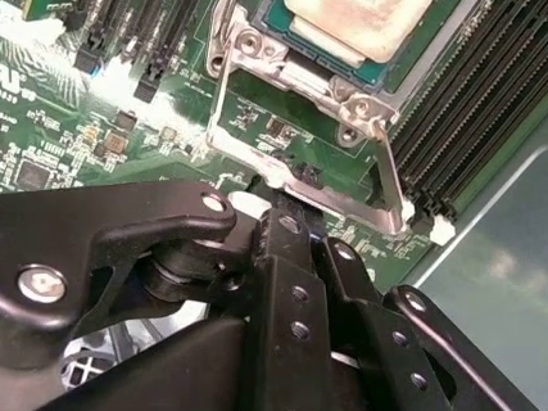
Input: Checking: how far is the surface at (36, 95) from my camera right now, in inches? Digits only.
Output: 7.1
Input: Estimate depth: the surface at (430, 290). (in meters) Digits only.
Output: 0.220
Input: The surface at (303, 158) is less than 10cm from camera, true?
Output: No
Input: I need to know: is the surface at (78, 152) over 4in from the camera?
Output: Yes
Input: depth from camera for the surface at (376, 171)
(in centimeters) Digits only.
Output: 20.6
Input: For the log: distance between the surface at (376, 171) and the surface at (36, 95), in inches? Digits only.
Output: 5.2
